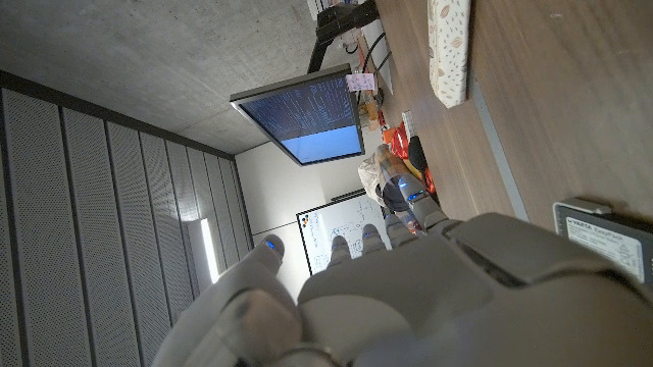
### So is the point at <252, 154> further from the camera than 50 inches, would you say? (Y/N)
Y

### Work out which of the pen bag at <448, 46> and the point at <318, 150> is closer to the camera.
Going with the pen bag at <448, 46>.

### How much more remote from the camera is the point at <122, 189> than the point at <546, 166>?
I'd say 47.2 inches.

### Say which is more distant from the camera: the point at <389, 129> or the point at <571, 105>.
I think the point at <389, 129>.

